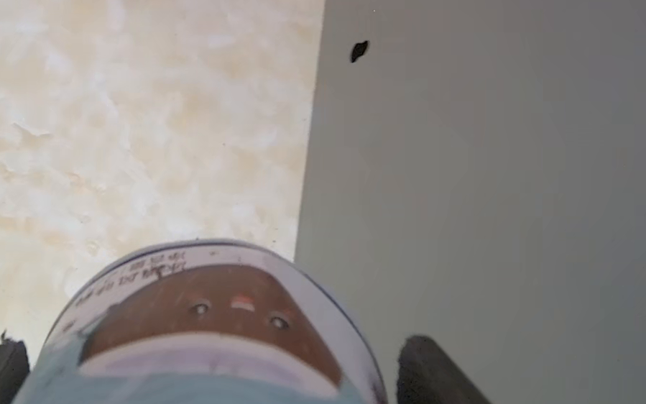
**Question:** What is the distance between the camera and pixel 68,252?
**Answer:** Around 315 mm.

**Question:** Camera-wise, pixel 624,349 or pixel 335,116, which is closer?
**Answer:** Pixel 624,349.

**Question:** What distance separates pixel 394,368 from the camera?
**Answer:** Around 279 mm.

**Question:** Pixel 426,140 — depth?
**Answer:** Around 280 mm.

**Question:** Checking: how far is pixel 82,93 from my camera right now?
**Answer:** Around 319 mm.

